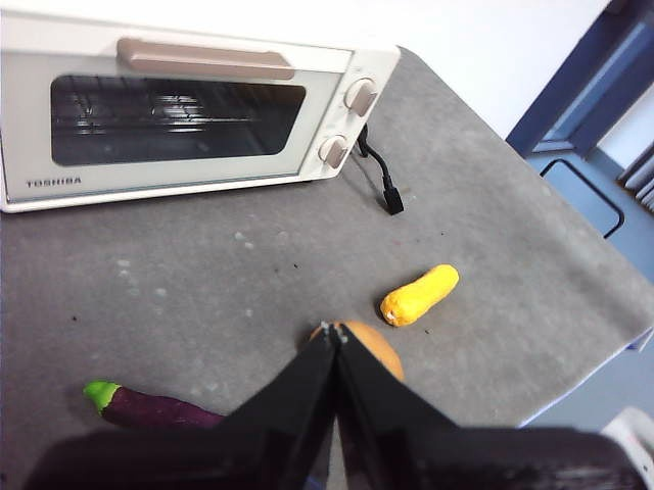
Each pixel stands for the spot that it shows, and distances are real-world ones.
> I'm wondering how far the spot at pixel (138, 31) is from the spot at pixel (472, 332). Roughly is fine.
About 45 cm.
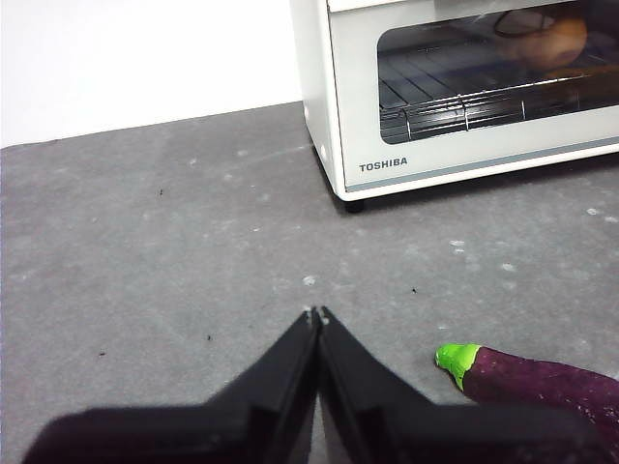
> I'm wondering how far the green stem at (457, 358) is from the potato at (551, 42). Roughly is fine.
About 26 cm.
